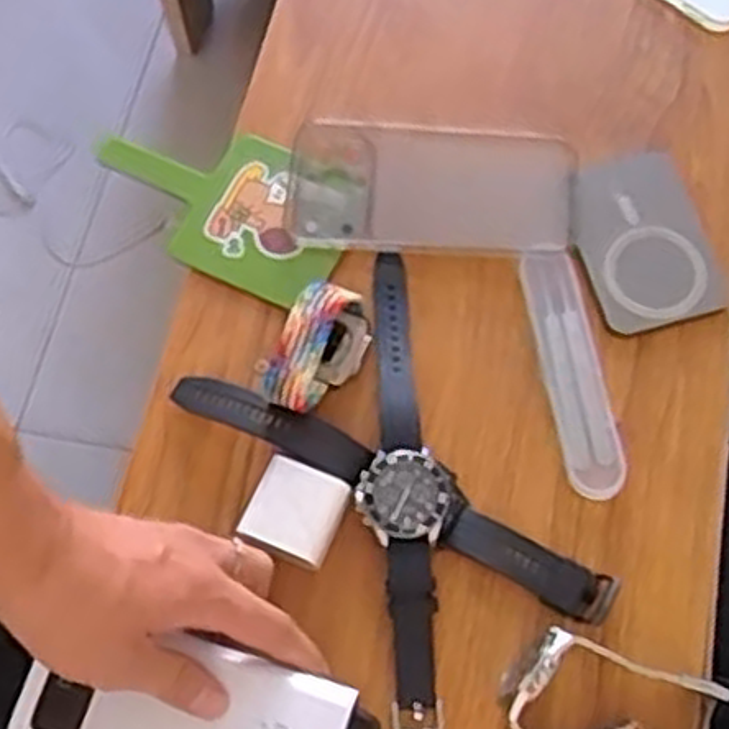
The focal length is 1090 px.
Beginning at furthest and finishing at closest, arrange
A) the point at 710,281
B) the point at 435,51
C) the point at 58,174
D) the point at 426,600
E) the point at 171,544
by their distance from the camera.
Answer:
the point at 58,174 > the point at 435,51 > the point at 710,281 > the point at 426,600 > the point at 171,544

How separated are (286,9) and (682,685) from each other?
18.34 inches

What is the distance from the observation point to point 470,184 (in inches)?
24.43

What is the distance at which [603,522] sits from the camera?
0.55m

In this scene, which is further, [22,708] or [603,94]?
[603,94]

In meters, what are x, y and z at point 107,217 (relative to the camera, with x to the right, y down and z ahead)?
(-0.318, -0.183, 1.364)

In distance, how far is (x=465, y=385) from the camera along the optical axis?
581mm

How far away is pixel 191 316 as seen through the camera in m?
0.60

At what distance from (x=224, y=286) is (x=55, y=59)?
40.29 inches

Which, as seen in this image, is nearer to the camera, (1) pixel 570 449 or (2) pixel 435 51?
(1) pixel 570 449

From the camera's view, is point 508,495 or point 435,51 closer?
point 508,495

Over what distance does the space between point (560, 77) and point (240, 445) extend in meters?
0.29

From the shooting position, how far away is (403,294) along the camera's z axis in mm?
590

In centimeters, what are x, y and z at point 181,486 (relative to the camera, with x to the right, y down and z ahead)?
(-9.3, 6.2, 56.1)

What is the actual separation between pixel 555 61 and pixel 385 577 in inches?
12.81

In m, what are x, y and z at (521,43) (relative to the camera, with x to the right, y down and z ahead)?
(0.096, -0.196, 0.657)

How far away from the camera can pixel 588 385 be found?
56.3 cm

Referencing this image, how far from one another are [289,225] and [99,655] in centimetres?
26.8

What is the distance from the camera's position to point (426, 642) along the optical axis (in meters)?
0.52

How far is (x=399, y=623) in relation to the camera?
52.1 centimetres

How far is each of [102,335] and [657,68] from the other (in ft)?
2.81

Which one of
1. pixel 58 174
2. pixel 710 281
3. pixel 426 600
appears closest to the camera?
pixel 426 600

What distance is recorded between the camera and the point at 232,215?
2.022ft
